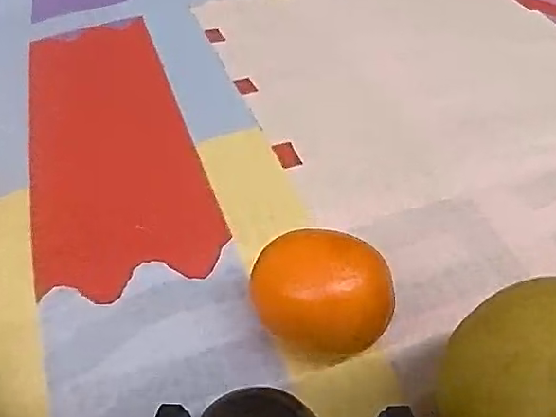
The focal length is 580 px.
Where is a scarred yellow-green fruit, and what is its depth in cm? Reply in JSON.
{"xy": [548, 390], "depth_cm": 9.5}
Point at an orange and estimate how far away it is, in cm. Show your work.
Position in the image: (321, 294)
Edges: (249, 297), (395, 297)
Apparent span = 395 - 249 = 146 px
Physical span ~ 3.5 cm
Distance from the camera = focal length * physical span / apparent span = 580 * 3.5 / 146 = 13.9 cm
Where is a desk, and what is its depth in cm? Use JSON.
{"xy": [433, 123], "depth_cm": 21.6}
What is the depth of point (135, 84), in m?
0.235
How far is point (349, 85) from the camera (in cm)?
23.3
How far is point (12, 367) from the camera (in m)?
0.146
